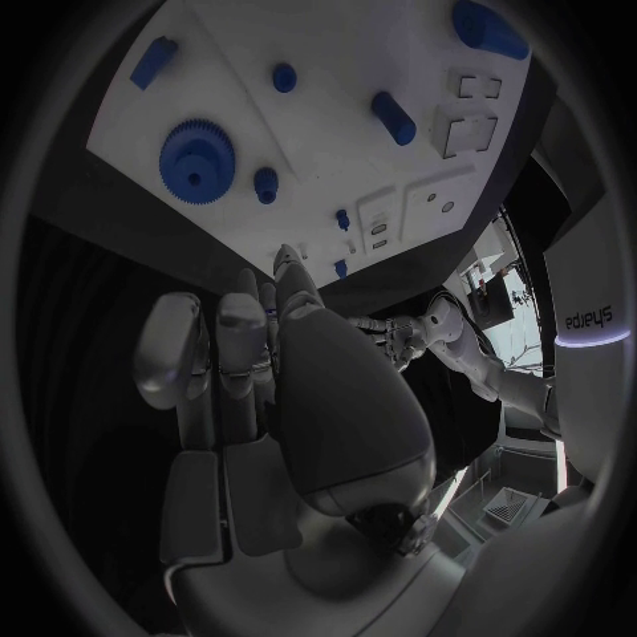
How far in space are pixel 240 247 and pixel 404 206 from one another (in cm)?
22.3

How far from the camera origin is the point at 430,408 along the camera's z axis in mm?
997

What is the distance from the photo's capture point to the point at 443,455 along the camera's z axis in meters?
0.89

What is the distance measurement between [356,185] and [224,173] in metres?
0.13

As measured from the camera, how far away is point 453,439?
0.93 m

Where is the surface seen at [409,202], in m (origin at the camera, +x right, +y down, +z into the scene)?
(0.125, -0.121, 0.198)

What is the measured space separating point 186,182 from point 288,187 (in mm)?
95

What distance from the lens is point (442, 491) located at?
1.13 metres

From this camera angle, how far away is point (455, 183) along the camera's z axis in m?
0.17

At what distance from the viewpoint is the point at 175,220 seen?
14.4 centimetres

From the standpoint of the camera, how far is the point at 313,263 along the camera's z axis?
296mm

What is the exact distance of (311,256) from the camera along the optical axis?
27.8 cm

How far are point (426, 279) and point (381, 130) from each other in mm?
527

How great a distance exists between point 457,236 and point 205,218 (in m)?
0.47

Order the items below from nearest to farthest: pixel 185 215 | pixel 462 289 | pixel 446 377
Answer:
pixel 185 215 < pixel 446 377 < pixel 462 289

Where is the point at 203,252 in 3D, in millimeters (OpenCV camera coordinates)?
(-143, -66, 199)

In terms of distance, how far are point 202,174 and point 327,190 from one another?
12.3 centimetres

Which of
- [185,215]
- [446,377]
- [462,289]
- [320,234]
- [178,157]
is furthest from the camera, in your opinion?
[462,289]

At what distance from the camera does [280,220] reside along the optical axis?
0.639ft

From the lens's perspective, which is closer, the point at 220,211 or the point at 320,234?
the point at 220,211

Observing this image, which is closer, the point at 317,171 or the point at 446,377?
the point at 317,171

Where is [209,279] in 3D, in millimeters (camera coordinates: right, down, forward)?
(-167, -48, 250)

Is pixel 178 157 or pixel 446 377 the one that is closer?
pixel 178 157
